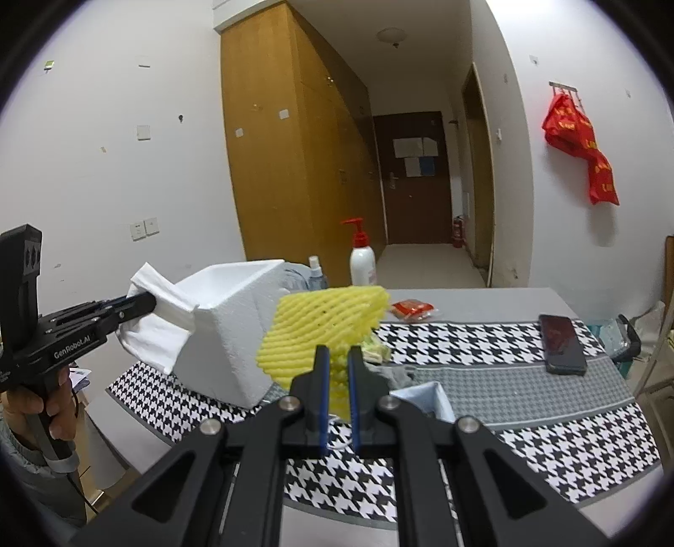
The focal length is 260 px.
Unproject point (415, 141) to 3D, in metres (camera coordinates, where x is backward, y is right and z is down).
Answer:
(-3.276, 1.147, -2.153)

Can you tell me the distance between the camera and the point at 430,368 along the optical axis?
1.155ft

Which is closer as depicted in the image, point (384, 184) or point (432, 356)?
point (432, 356)

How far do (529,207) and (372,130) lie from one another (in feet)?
9.834

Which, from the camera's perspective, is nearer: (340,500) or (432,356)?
(340,500)

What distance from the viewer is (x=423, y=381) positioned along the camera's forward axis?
0.329 metres

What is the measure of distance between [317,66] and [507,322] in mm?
2145

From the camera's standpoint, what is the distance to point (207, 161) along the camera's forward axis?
137.1 centimetres

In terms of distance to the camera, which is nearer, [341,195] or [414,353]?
[414,353]

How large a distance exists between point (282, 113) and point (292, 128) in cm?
13.2

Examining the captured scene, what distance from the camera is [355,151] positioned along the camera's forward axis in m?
2.473

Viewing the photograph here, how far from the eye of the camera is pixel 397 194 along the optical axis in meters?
3.704

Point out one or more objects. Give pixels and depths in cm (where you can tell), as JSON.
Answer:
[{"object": "red packet", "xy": [413, 309], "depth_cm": 47.5}, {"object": "dark phone", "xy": [563, 343]}, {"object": "small spray bottle", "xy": [315, 274], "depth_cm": 53.0}, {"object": "counter", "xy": [484, 378], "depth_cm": 30.4}, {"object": "tissue", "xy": [162, 324], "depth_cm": 18.1}, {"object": "red bag", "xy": [585, 152]}]

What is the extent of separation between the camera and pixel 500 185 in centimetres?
152.4

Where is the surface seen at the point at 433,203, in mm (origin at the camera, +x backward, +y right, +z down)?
(-3581, 1443, -1244)

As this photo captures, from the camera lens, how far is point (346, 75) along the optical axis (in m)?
2.168

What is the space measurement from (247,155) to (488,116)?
5.956ft

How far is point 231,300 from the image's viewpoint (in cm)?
28.5
